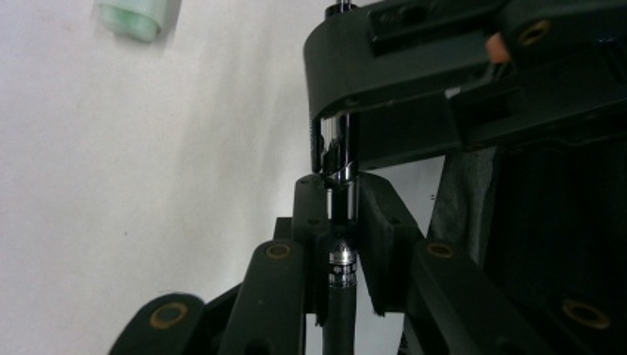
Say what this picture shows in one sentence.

Black gripper jaws hold a slim, shiny black and silver object that looks like a pen, with another black mechanical part around its upper end and a pale green item off to one side.

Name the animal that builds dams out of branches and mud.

The beaver

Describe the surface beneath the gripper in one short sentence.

It is a plain, whitish surface.

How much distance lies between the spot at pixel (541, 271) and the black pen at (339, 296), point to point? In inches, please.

8 in

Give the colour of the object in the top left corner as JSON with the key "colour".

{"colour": "pale green"}

